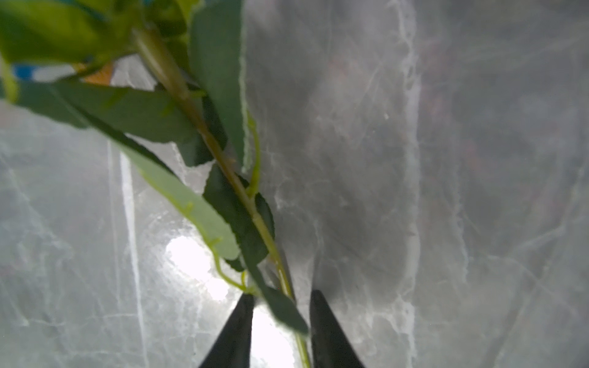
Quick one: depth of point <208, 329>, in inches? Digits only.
4

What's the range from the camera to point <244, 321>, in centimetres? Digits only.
7

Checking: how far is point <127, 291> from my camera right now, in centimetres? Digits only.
10

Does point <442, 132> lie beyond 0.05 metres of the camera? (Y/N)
Y

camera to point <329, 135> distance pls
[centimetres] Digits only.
8

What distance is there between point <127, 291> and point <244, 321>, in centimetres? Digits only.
7

